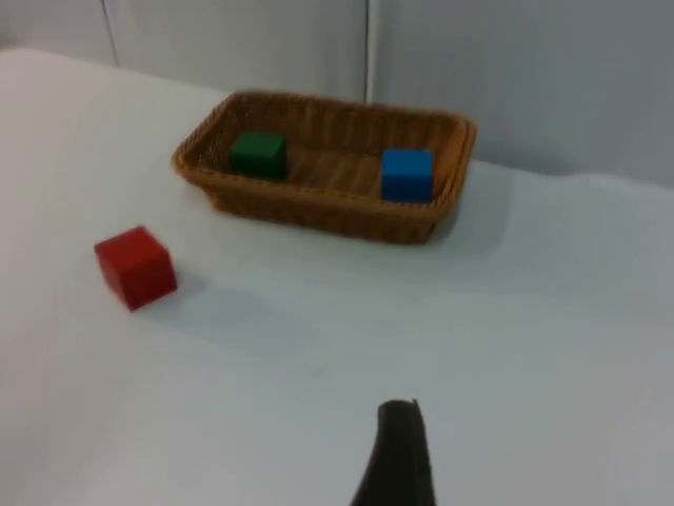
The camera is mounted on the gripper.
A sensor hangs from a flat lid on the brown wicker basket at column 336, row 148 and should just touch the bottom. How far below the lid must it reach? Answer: About 5.3cm.
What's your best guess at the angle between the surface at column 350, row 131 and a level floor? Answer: About 72°.
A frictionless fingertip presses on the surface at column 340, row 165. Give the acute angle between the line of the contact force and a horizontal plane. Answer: About 90°.
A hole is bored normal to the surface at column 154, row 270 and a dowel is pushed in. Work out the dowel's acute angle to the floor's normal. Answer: About 90°.
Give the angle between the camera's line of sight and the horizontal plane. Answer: About 39°.
